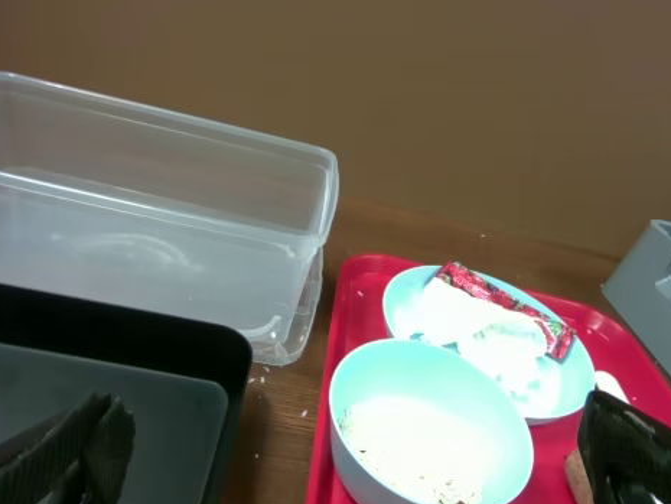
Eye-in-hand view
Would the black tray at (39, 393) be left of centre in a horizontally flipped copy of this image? no
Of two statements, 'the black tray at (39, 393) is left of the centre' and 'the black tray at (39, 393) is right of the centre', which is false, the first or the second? the second
